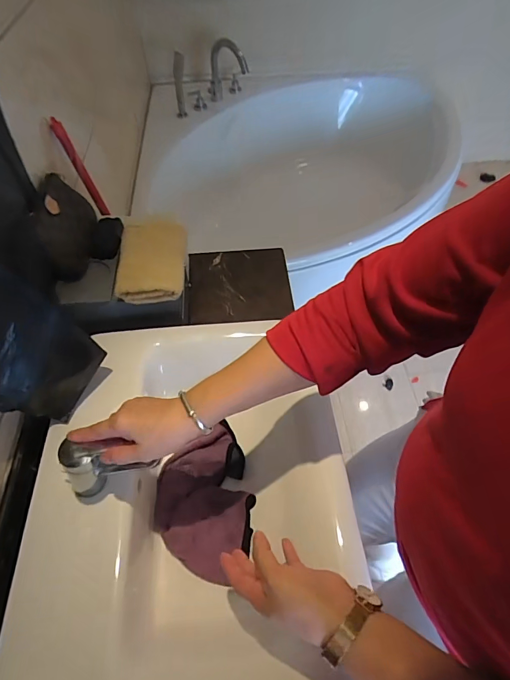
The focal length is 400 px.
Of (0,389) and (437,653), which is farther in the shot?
(0,389)

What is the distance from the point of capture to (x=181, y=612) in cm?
52.4

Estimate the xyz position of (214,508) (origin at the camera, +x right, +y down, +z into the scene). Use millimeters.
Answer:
(-63, 265, 625)

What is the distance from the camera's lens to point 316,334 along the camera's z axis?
1.285 feet

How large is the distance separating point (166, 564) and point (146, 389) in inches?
10.62

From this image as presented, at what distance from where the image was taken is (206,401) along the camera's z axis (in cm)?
43.3

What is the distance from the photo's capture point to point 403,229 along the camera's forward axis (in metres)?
1.498

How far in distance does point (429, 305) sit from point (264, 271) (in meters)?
0.684

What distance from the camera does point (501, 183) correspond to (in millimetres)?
308

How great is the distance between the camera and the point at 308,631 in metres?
0.343

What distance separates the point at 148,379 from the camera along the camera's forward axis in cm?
68.6

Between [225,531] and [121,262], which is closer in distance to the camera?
[225,531]

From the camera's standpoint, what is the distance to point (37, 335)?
1.695ft

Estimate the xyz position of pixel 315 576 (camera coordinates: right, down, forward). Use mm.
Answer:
(58, 229, 383)

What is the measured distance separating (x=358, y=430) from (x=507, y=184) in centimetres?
119.4

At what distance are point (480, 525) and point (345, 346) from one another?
18.7cm

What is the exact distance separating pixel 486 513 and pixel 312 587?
189mm

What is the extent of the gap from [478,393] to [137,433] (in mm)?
331

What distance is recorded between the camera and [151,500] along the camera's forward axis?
604 mm

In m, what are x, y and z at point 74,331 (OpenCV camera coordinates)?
(-0.255, -0.012, 0.559)

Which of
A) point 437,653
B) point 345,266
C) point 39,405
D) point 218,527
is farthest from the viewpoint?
point 345,266

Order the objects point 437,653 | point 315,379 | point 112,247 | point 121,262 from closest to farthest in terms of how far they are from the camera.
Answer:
point 437,653
point 315,379
point 121,262
point 112,247

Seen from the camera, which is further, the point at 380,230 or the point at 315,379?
the point at 380,230
